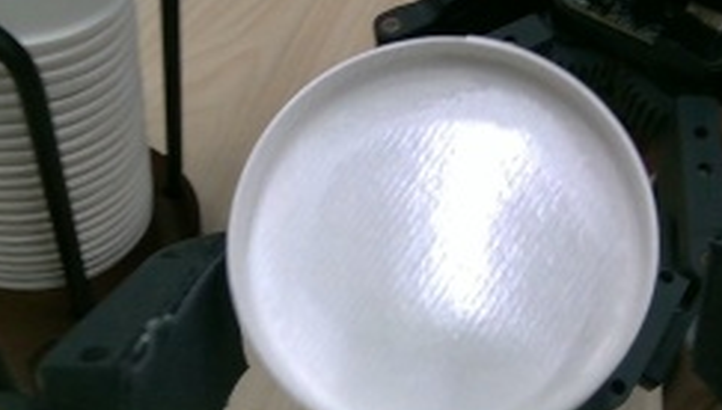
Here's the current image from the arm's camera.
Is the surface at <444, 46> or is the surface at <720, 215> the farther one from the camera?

The surface at <720, 215>

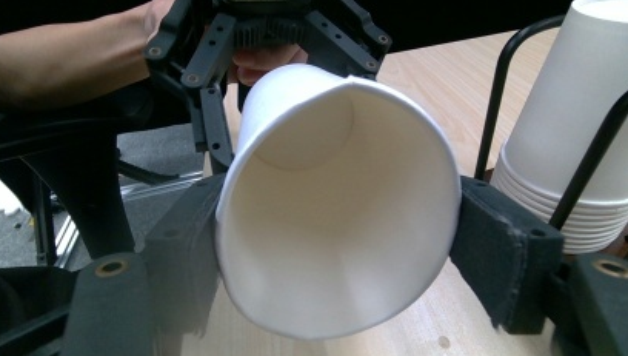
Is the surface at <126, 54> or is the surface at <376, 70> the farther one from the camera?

The surface at <126, 54>

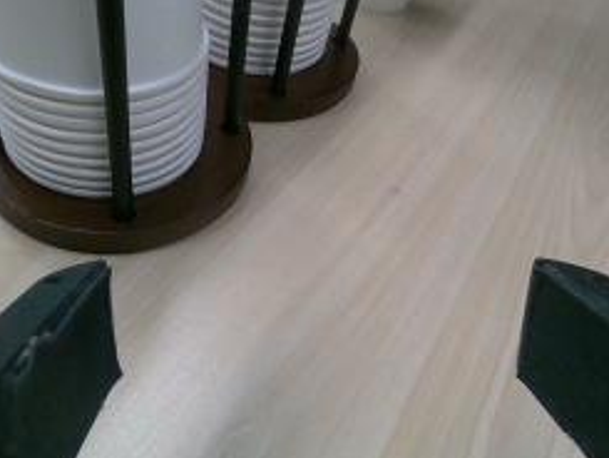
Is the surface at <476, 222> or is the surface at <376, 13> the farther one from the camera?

The surface at <376, 13>

